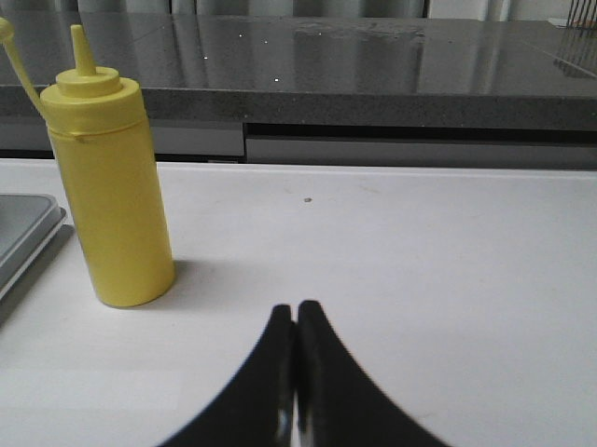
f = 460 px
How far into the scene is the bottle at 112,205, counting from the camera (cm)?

30.6

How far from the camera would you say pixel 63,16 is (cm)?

100.9

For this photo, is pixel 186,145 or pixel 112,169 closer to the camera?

pixel 112,169

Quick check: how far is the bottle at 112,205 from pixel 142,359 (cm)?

10.6

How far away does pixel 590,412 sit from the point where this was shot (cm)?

27.8

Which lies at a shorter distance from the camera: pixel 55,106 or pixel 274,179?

pixel 55,106

